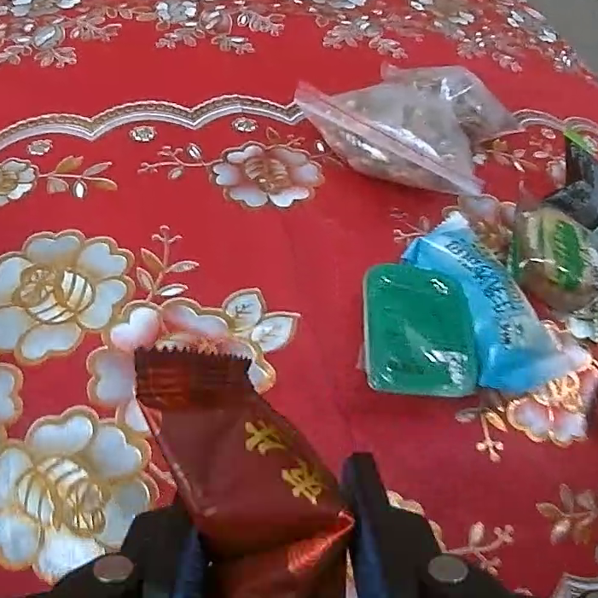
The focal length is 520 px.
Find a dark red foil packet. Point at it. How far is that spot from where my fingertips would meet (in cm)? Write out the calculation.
Where the fingertips would meet: at (276, 469), depth ≈ 13.1 cm
Dark red foil packet: at (268, 511), depth ≈ 9.0 cm
Forward = object depth - fingertip depth = 9.0 - 13.1 = -4.1 cm
Right of the fingertips ≈ -0.1 cm
Down from the fingertips ≈ -0.3 cm
Straight-line distance = √(forward² + right² + down²) = √((-4.1)² + (-0.1)² + (-0.3)²) = 4.1 cm
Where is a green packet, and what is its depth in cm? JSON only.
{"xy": [420, 333], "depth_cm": 18.6}
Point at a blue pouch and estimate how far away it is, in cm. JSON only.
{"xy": [519, 357], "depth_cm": 18.5}
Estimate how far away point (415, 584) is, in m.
0.075
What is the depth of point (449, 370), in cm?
18.2
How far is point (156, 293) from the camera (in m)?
0.194
